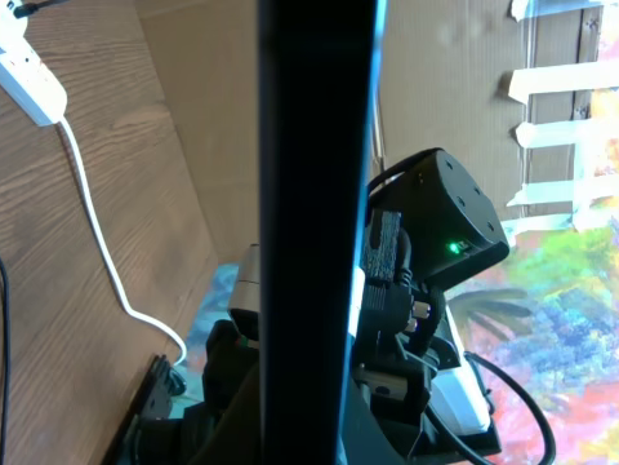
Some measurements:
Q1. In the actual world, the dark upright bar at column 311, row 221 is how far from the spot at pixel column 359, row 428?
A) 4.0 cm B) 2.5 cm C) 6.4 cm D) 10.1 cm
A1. A)

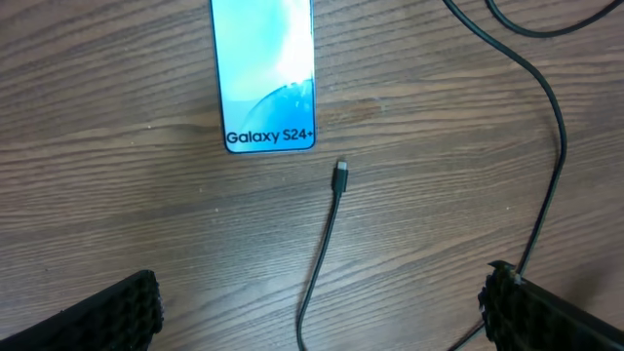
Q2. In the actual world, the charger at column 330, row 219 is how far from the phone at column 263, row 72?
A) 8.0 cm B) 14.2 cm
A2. B)

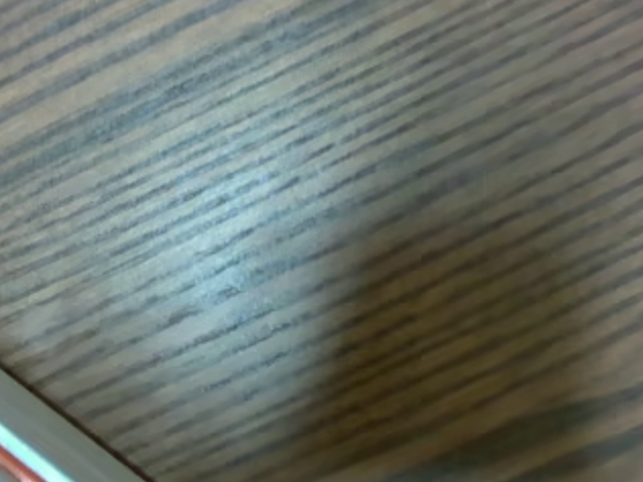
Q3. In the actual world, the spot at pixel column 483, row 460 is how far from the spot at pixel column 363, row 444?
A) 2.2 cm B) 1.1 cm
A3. A)

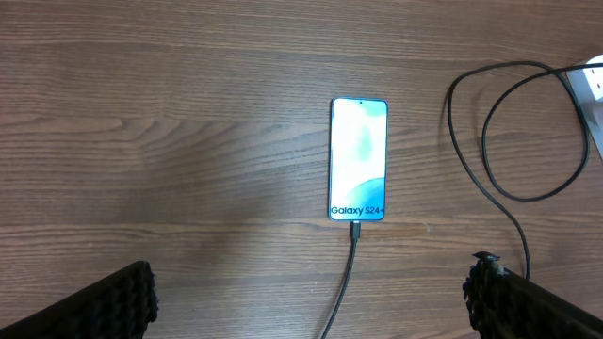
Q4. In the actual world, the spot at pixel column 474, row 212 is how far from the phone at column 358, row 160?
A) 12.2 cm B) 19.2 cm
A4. B)

